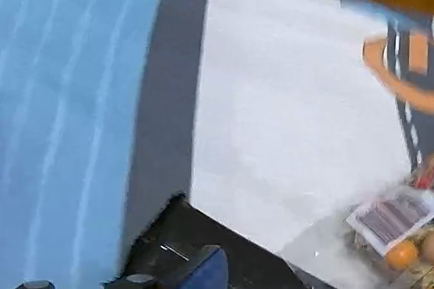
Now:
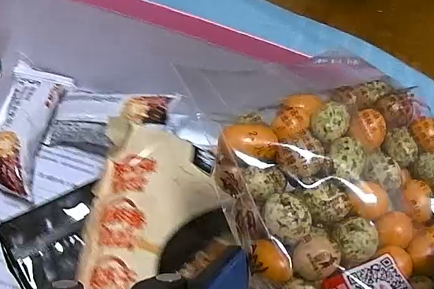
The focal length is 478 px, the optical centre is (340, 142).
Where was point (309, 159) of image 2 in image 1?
out of view
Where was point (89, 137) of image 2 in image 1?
out of view
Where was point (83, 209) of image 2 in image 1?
out of view
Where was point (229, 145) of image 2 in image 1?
out of view
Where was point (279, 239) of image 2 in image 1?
out of view
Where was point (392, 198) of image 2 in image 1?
out of view
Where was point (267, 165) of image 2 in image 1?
out of view
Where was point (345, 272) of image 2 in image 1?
out of view
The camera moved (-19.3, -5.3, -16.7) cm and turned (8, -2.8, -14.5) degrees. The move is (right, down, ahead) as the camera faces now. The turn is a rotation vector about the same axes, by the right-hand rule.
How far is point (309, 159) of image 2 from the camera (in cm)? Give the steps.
Match in image 1: out of view, so can't triangulate
Estimated depth ≈ 16.5 cm
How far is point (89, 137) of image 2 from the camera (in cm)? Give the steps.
Match in image 1: out of view, so can't triangulate
Estimated depth ≈ 30.2 cm
